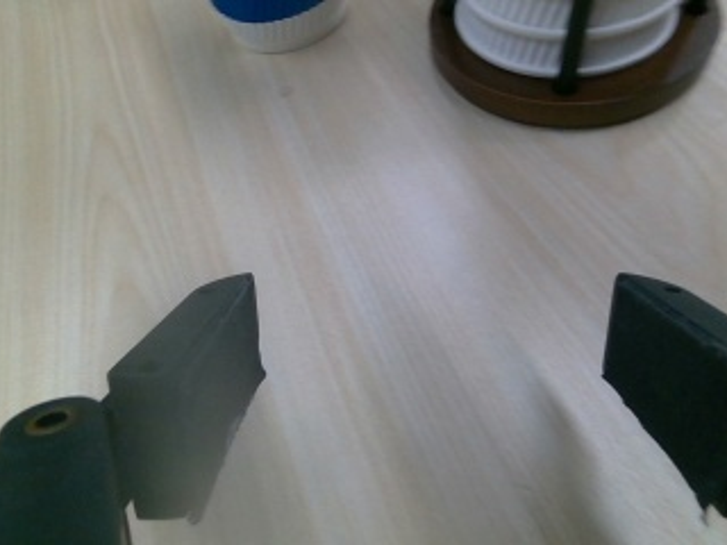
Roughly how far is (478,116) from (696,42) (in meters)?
0.08

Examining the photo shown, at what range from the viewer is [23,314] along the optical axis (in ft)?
0.57

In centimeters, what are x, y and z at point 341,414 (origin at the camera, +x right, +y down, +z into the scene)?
(-0.6, 3.9, 13.7)

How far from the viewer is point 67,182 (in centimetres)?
20.3

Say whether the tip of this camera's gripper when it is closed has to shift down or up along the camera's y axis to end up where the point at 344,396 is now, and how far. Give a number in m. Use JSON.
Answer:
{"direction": "down", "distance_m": 0.028}

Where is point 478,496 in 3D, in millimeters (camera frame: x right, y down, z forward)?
(29, 56, 121)

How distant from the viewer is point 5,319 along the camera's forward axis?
174mm

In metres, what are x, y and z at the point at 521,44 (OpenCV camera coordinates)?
(0.053, -0.077, 0.163)

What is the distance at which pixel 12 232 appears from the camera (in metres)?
0.19

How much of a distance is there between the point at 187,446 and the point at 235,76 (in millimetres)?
189

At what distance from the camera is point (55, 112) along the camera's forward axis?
22.9 centimetres

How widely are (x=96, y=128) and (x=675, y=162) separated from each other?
0.23 meters

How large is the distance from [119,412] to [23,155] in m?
0.20

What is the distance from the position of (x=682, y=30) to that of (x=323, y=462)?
187 millimetres

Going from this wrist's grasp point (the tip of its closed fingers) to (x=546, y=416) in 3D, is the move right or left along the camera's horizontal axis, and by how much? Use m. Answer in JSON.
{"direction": "right", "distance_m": 0.033}

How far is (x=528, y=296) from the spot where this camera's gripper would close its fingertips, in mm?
47

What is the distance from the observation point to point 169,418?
0.219 feet

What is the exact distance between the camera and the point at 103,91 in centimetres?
23.0

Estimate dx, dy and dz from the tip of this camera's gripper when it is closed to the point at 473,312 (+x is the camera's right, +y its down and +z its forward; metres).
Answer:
(0.018, 0.005, 0.033)

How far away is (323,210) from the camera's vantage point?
174mm

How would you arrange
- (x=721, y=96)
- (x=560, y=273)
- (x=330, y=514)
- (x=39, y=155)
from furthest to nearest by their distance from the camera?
1. (x=39, y=155)
2. (x=721, y=96)
3. (x=560, y=273)
4. (x=330, y=514)

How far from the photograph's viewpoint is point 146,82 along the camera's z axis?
0.23m

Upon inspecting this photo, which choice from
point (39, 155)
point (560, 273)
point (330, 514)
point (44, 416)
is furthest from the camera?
point (39, 155)

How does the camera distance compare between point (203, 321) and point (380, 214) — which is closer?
point (203, 321)

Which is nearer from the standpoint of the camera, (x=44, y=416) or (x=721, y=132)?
(x=44, y=416)

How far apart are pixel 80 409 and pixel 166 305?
105mm

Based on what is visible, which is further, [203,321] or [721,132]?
[721,132]
